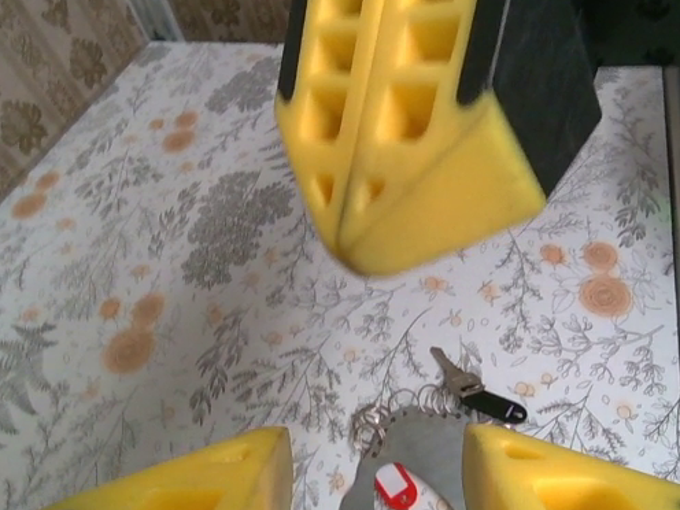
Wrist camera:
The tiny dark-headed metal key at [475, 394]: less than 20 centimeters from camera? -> No
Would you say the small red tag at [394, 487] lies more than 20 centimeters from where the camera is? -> Yes
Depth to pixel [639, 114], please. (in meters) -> 0.537 meters
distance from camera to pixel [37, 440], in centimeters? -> 43.0 centimeters
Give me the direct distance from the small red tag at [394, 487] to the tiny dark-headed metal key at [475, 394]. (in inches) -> 3.4 inches
